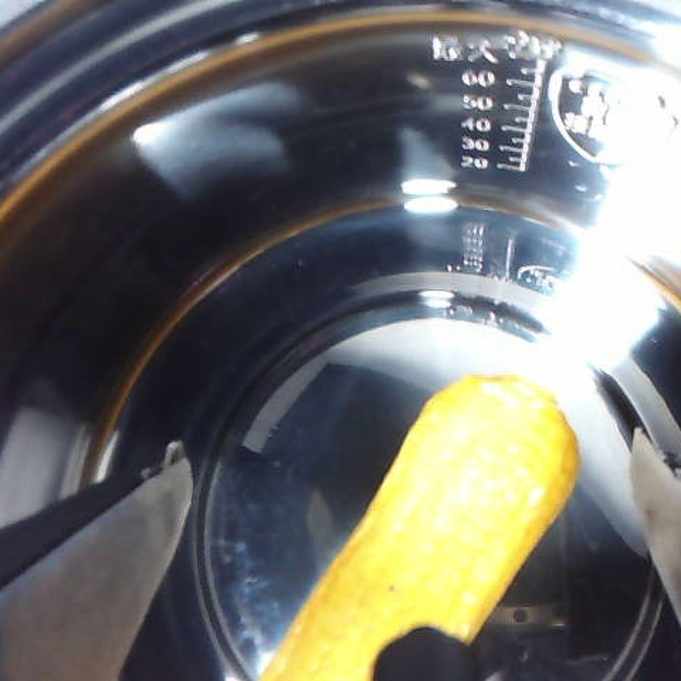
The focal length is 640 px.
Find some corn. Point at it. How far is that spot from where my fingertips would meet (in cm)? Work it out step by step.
Where the fingertips would meet: at (415, 461), depth ~ 13.4 cm
Corn: at (447, 524), depth ~ 14.3 cm
Forward = object depth - fingertip depth = 14.3 - 13.4 = 0.9 cm
Right of the fingertips ~ 0.7 cm
Down from the fingertips ~ 1.6 cm
Distance = sqrt(forward**2 + right**2 + down**2) = sqrt(0.9**2 + 0.7**2 + 1.6**2) = 2.0 cm
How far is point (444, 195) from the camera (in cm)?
17.9
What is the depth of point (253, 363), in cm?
20.2
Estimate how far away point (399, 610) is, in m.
0.139
